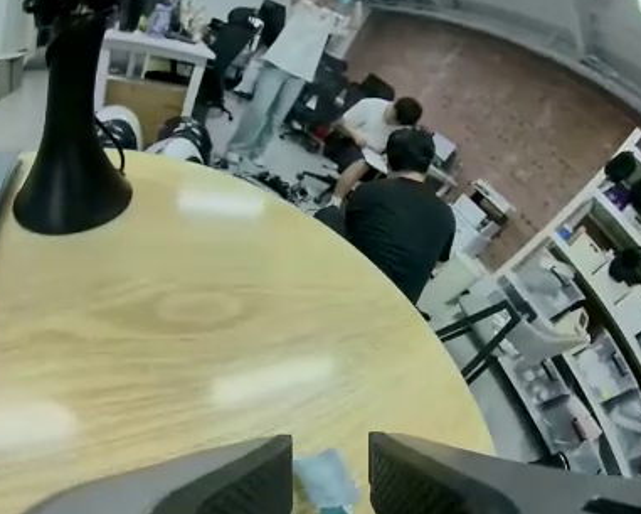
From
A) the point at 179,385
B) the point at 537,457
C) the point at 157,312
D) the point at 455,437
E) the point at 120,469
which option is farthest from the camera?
the point at 537,457

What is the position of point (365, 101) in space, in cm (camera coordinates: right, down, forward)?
(35.4, -127.0, 196.7)

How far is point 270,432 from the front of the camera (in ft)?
0.371

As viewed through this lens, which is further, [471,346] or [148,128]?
[471,346]

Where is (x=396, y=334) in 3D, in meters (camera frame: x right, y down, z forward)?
(0.070, 0.070, 0.220)

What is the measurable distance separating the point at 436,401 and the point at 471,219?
7.529 feet

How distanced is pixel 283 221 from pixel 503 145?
305.8cm

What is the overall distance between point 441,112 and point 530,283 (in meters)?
2.411

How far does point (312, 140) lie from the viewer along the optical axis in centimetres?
380.1

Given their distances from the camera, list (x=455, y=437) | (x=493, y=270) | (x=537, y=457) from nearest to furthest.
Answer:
(x=455, y=437)
(x=537, y=457)
(x=493, y=270)

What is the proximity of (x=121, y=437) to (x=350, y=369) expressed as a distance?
14.6cm

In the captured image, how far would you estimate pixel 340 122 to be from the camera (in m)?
2.039

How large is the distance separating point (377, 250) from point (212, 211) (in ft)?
2.362

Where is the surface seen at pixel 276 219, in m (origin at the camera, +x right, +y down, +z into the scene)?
(-0.046, -0.039, 0.269)

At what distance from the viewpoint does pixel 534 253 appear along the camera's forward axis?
5.318 ft

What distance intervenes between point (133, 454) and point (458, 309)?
243.3 centimetres

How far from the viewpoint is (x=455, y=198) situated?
2719 millimetres

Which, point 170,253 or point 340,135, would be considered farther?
point 340,135

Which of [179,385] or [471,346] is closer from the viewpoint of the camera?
[179,385]

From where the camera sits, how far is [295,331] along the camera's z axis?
17.4cm

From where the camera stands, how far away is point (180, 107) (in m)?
1.354

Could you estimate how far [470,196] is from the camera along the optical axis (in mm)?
2266

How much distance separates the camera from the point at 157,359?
11.7 cm
